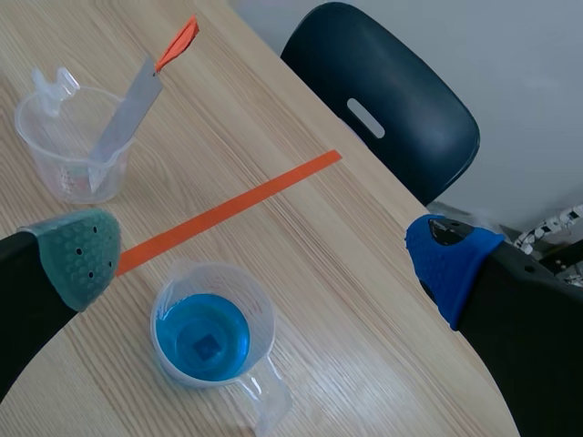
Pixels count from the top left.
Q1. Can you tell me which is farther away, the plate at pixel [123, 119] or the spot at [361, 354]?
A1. Farther: the spot at [361, 354]

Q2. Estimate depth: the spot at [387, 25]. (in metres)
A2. That's 1.071 metres.

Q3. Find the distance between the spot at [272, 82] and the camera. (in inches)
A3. 23.3 inches, roughly.

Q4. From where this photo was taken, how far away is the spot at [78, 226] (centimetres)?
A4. Looks like 9.1 centimetres.

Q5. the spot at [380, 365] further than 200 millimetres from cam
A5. yes

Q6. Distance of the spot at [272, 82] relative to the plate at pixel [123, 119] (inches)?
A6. Close to 12.4 inches.

